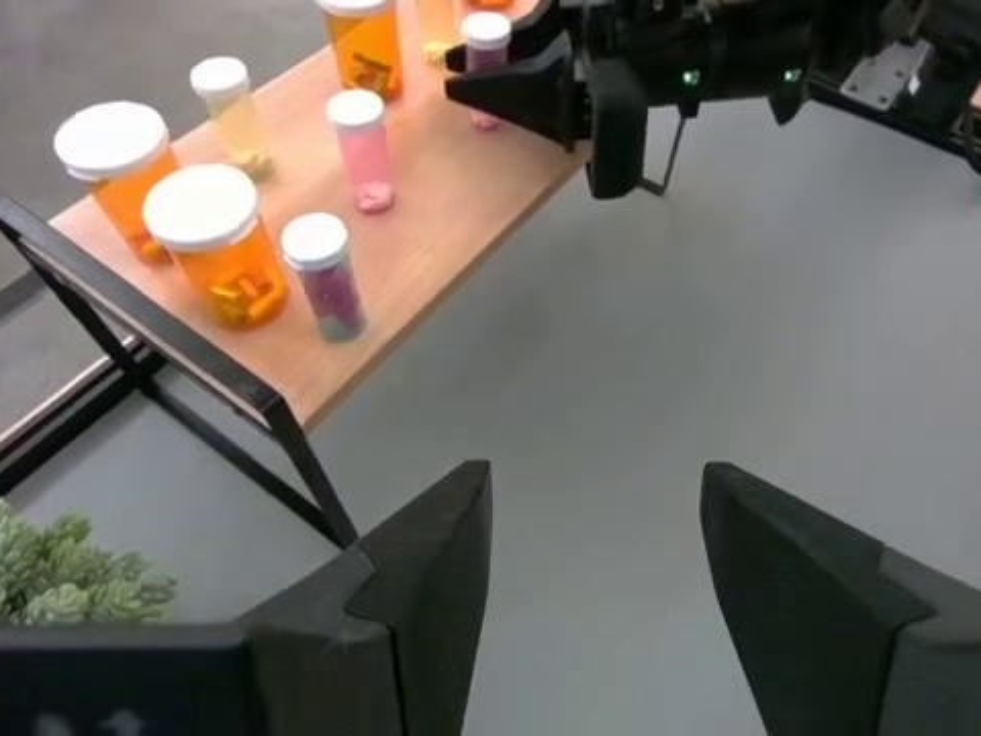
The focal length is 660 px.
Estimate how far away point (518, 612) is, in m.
0.40
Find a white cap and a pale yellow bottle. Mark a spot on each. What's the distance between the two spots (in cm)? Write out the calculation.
White cap: at (199, 205), depth ≈ 27.1 cm
Pale yellow bottle: at (217, 78), depth ≈ 32.4 cm
Offset across the image ≈ 7.9 cm
Depth offset = 32.4 − 27.1 = 5.3 cm
Distance = √(offset across the image² + depth offset²) = √(7.9² + 5.3²) = 9.5 cm
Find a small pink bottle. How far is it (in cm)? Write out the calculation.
Position in the image: (354, 109)
Opposite edges: (352, 90), (366, 211)
Size in the image = √((366 − 352)² + (211 − 90)²) = 122 px
Actual size ≈ 6.4 cm
Depth = focal length × actual size ÷ size in the image = 660 × 6.4 ÷ 122 = 34.6 cm
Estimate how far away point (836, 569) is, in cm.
6.9
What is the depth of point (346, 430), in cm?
45.4
